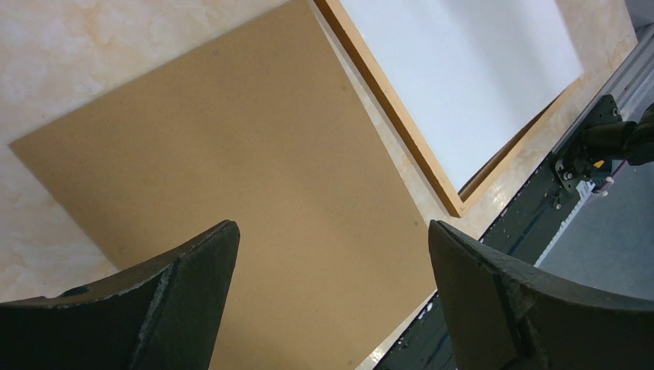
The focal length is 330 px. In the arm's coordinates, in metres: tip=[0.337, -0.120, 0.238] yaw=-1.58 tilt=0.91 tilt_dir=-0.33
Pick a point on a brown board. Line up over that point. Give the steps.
Brown board: at (234, 138)
Spot straight below the gripper: (254, 198)
Error right in the image ≈ -0.020 m
Error up in the image ≈ 0.063 m
Image right, in the arm's axes = (cos(yaw), sin(yaw)) = (cos(-1.58), sin(-1.58)) = (-0.009, -1.000)
Image up, in the arm's axes = (-sin(yaw), cos(yaw)) = (1.000, -0.009)
Move = error right × image right + error up × image up = -0.020 × (-0.009, -1.000) + 0.063 × (1.000, -0.009) = (0.063, 0.019) m
New position = tip + move = (0.337, -0.120) + (0.063, 0.019) = (0.400, -0.101) m
Distance to move = √(0.063² + 0.019²) = 0.066 m
Lined up before the move (within 0.02 m)? 0.066 ≥ 0.02, so no
